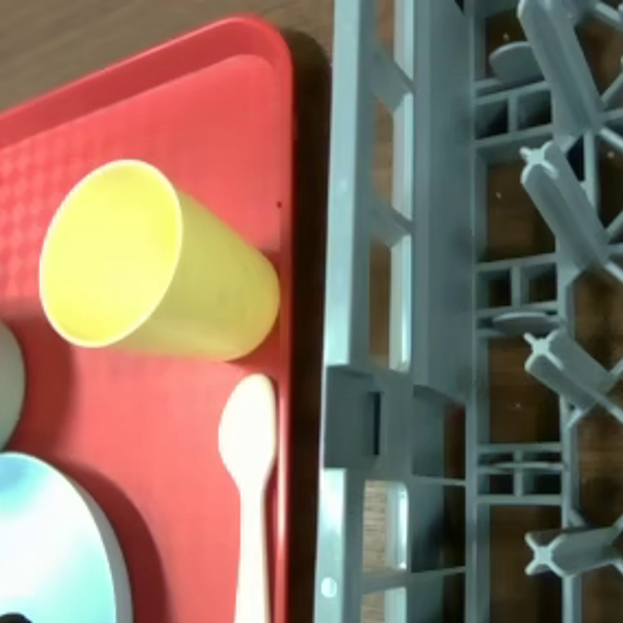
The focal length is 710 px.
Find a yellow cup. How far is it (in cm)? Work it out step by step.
Position in the image: (145, 250)
Endpoints: (44, 246), (274, 270)
Apparent size = √((274 - 44)² + (270 - 246)²) = 231 px
Physical size ≈ 9.8 cm
Depth = focal length × physical size / apparent size = 710 × 9.8 / 231 = 30.1 cm
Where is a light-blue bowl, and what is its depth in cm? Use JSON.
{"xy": [14, 554], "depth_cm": 39.9}
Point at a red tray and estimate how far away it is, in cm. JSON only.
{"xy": [182, 108], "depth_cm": 39.0}
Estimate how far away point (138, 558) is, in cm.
35.7
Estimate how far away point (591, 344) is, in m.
0.26
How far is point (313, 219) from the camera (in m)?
0.34
